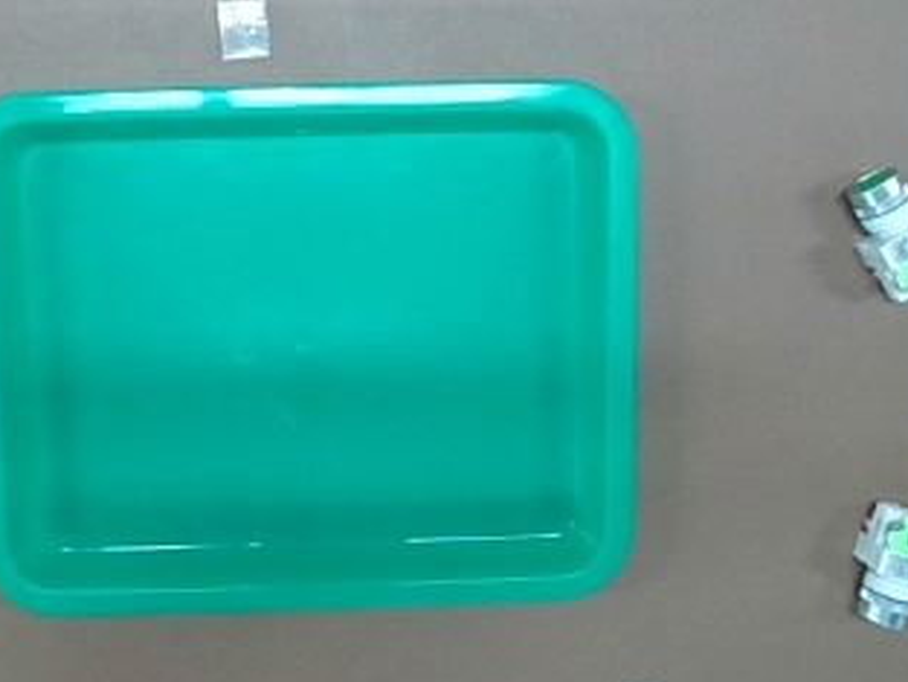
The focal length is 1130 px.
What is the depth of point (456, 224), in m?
0.581
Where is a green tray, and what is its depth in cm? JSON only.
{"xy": [306, 346], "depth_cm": 58.9}
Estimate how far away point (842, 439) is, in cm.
60.3
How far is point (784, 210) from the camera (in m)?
0.583
